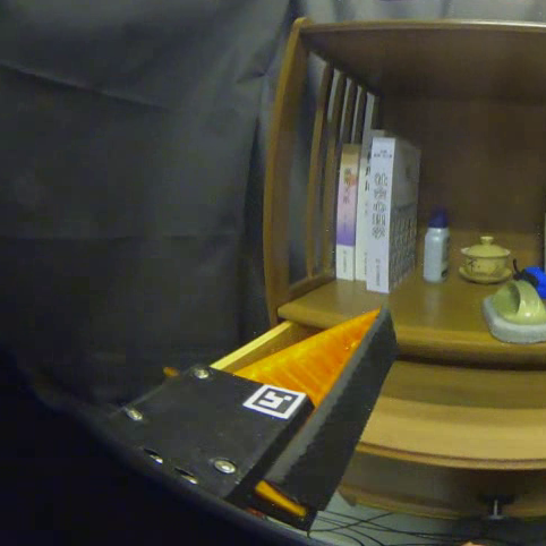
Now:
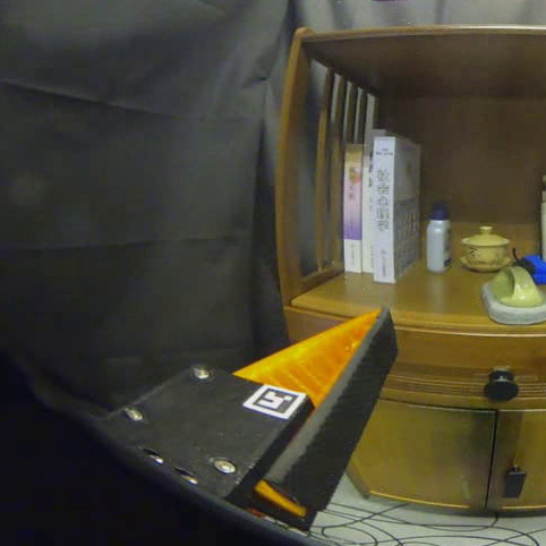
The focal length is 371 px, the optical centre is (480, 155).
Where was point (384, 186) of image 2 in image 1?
[381, 190]
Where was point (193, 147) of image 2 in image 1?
[185, 142]
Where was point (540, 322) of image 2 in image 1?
[545, 340]
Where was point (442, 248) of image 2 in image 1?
[440, 258]
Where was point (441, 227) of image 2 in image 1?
[439, 235]
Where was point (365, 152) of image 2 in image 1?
[362, 153]
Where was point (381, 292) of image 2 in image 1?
[373, 302]
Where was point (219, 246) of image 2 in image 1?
[207, 245]
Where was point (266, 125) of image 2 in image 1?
[261, 121]
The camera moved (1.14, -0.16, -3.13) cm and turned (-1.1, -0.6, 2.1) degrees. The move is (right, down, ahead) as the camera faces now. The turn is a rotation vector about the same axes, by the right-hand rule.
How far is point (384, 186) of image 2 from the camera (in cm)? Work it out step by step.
Match in image 1: (381, 190)
Lens distortion: too large to triangulate
Estimated depth ≈ 52.4 cm
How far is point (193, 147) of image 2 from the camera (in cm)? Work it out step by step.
Match in image 1: (185, 142)
Lens distortion: too large to triangulate
Estimated depth ≈ 77.5 cm
